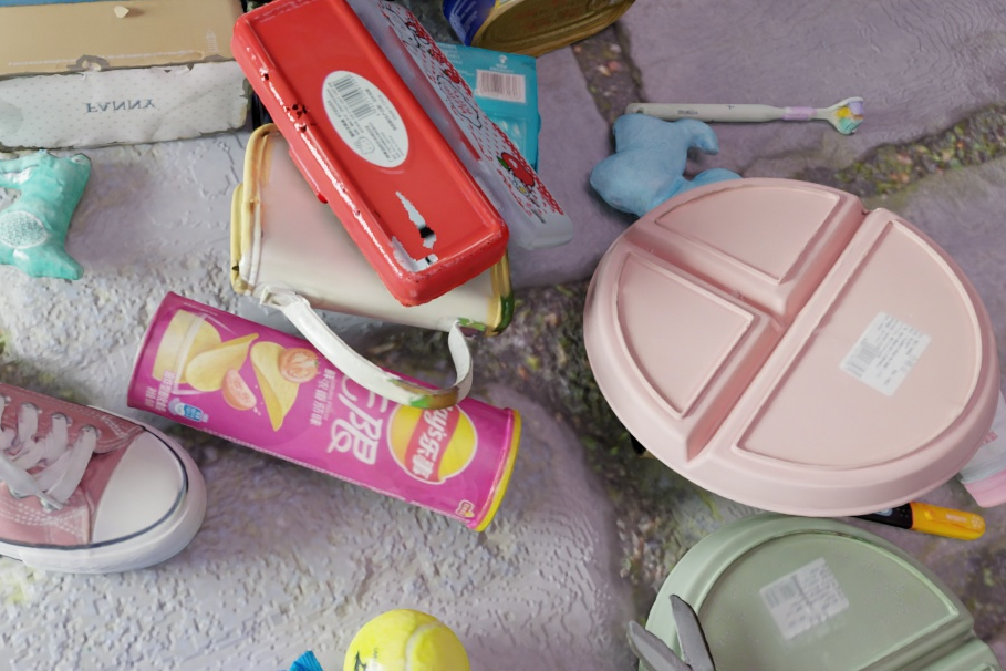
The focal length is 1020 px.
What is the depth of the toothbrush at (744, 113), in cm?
75.4
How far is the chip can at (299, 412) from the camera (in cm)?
56.9
